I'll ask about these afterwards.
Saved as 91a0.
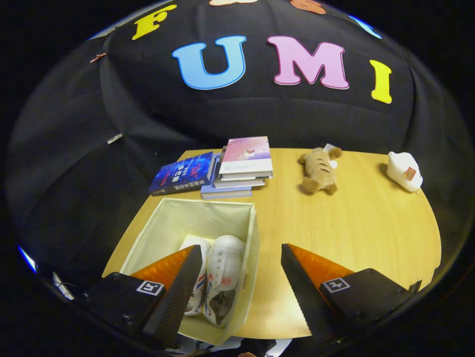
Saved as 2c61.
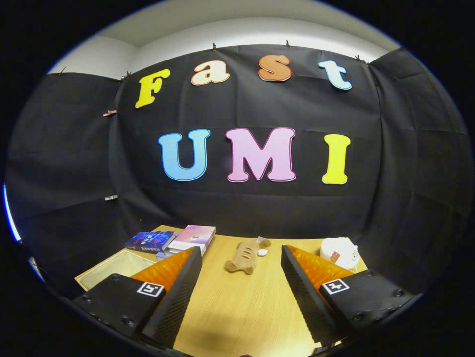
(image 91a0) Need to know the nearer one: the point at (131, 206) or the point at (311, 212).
The point at (311, 212) is nearer the lens.
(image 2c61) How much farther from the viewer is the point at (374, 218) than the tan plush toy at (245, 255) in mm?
Close to 141 millimetres.
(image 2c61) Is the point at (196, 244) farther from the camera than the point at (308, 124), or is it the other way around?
Looks like the point at (308, 124).
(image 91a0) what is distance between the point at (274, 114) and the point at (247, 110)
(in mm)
Best guess: 118 millimetres.
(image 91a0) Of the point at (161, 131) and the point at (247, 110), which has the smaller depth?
The point at (247, 110) is closer to the camera.
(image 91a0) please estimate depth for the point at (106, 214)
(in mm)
That's 615 millimetres.
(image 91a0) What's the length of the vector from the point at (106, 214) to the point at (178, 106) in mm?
722 millimetres
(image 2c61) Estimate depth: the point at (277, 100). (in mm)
727 millimetres from the camera.
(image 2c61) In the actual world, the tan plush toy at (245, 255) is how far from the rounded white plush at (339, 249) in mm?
Roughly 355 millimetres.
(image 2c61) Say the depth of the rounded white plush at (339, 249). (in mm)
It's about 437 millimetres away.
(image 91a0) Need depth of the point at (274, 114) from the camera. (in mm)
Approximately 638 millimetres.
